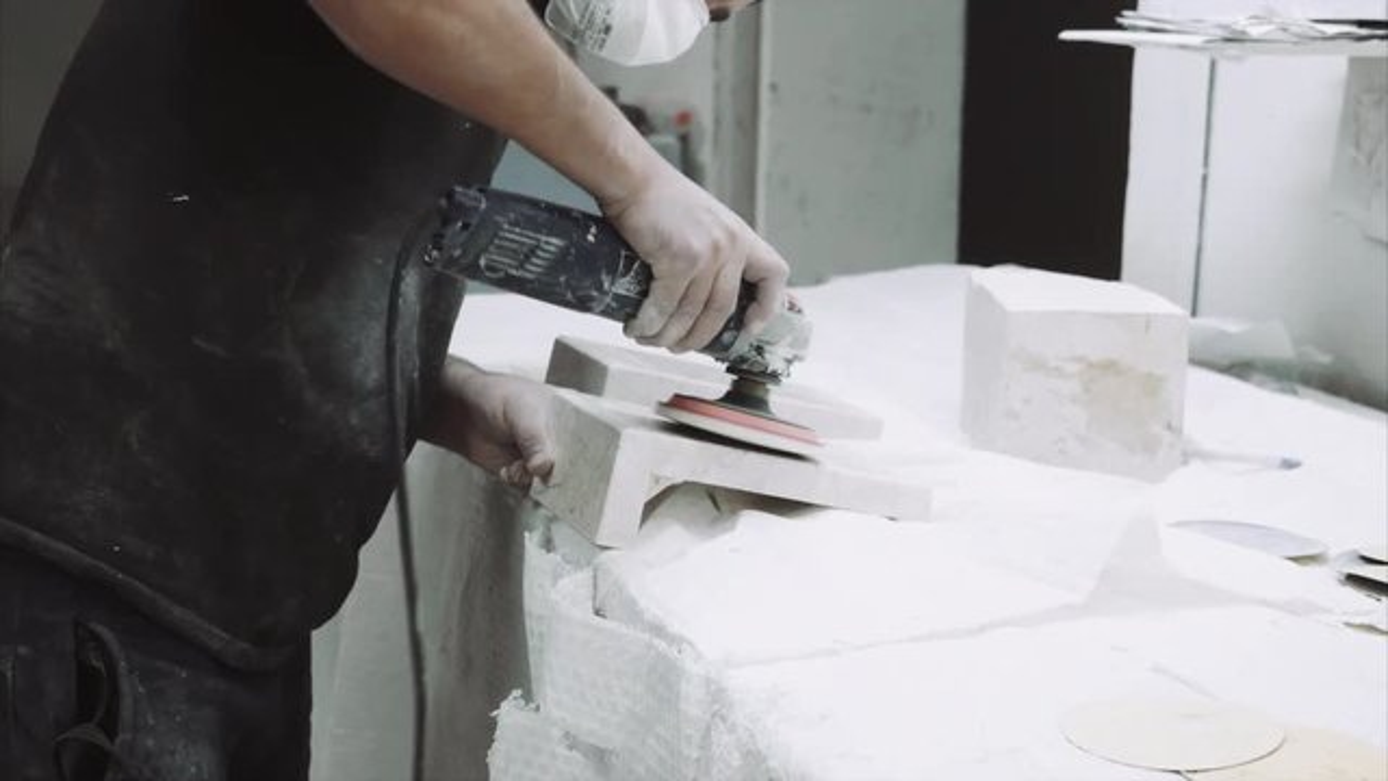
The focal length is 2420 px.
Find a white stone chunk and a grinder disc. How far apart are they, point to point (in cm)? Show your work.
White stone chunk: at (1074, 372), depth: about 209.5 cm
Grinder disc: at (740, 424), depth: about 178.0 cm
Offset in the image plane: about 29.9 cm
Depth offset = 209.5 - 178.0 = 31.5 cm
Straight-line distance = sqrt(offset in the image plane^2 + depth offset^2) = sqrt(29.9^2 + 31.5^2) = 43.4 cm
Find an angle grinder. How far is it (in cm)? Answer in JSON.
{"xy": [614, 296], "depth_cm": 168.7}
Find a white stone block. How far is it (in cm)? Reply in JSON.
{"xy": [675, 454], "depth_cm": 177.1}
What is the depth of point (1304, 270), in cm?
258.6
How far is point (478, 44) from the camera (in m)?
1.556
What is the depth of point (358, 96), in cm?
169.0
